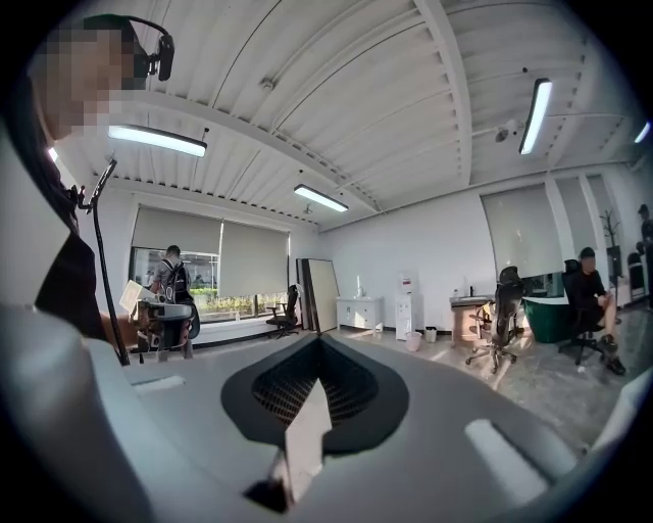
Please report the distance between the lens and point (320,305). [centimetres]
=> 375.3 centimetres
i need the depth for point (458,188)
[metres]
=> 2.275 metres
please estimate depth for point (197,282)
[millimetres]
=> 2651 millimetres
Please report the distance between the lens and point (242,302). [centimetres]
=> 325.5 centimetres
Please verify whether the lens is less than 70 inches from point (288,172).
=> No
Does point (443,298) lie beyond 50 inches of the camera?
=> Yes
